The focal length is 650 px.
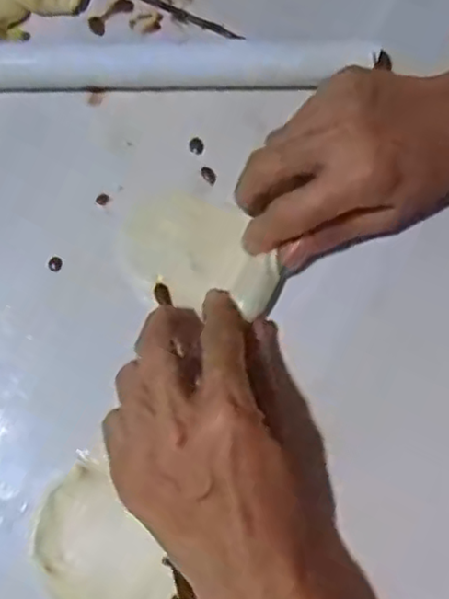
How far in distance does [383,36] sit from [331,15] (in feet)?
0.107

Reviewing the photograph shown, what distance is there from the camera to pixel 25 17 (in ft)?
1.239

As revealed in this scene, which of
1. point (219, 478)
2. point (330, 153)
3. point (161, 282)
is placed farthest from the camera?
point (161, 282)

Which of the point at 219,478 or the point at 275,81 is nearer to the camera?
the point at 219,478

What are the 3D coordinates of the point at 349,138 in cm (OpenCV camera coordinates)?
(6.0, -7.8, 31.7)

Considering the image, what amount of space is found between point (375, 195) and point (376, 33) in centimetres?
11.8

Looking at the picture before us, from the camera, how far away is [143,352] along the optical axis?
308mm

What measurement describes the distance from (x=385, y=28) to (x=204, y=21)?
0.108 metres

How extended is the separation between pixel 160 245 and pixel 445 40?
0.210 metres

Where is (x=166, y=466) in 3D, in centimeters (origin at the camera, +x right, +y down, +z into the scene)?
(-2.5, 7.2, 28.2)

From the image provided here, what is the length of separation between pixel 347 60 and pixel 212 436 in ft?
0.745

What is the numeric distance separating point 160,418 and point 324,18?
0.253 meters

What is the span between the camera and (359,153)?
317mm

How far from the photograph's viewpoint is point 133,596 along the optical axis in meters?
0.330

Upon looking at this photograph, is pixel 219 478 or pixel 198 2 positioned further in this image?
pixel 198 2

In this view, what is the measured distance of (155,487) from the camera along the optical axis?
0.938 ft

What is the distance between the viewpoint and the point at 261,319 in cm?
34.6

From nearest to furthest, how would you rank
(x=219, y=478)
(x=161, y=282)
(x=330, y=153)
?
(x=219, y=478)
(x=330, y=153)
(x=161, y=282)

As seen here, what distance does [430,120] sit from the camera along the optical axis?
334 millimetres

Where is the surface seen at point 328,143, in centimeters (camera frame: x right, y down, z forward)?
(5.0, -7.6, 31.6)

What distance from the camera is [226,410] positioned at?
0.283 meters

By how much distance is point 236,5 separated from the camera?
1.293 ft
